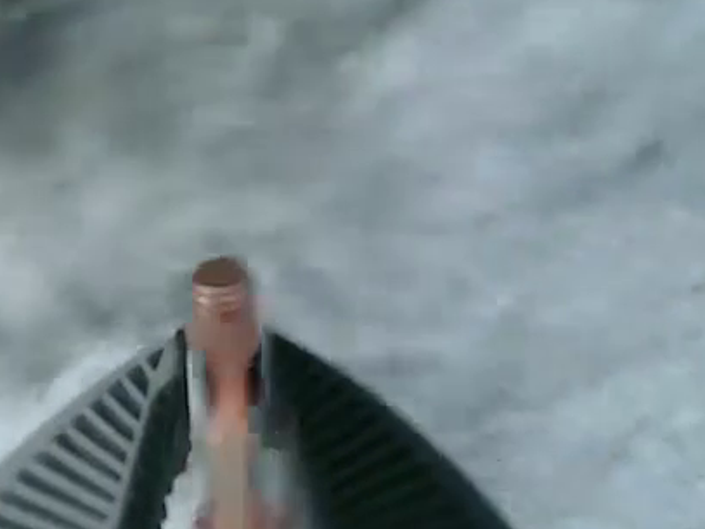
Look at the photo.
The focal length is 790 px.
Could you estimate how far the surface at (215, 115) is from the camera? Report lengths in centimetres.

14 centimetres

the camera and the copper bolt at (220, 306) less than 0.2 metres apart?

yep

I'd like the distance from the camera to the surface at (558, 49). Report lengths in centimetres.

14 centimetres

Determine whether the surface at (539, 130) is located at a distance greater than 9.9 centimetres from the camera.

yep

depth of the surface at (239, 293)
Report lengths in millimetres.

114 millimetres

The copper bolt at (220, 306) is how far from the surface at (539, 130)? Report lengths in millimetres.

67 millimetres

